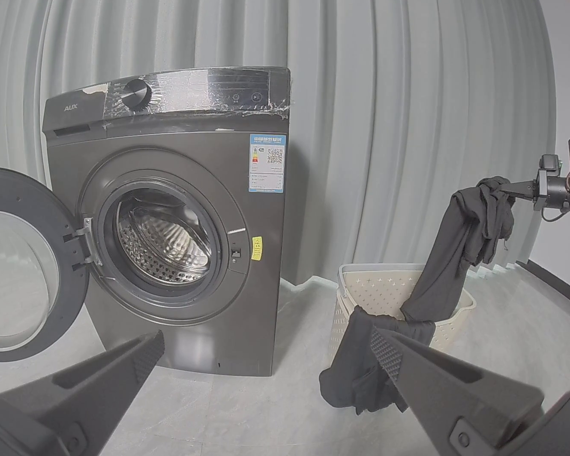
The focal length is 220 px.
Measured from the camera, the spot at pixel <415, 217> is 109.2 centimetres away.
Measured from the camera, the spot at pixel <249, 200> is 43.2 centimetres away.
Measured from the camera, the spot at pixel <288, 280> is 117.6 centimetres away.
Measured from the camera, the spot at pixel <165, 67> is 71.6 centimetres away.
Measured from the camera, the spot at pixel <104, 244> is 45.0 centimetres away.
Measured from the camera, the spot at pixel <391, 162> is 98.0 centimetres away.
